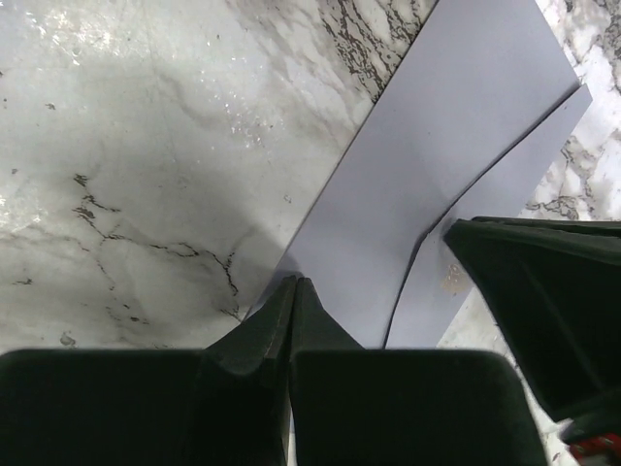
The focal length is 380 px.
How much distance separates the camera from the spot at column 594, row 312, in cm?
12.2cm
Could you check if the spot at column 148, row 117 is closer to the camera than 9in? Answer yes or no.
yes
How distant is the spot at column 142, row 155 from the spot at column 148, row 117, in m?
0.012m
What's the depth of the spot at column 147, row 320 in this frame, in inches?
5.2in
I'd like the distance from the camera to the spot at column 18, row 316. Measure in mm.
115mm
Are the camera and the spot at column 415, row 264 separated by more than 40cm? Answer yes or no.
no
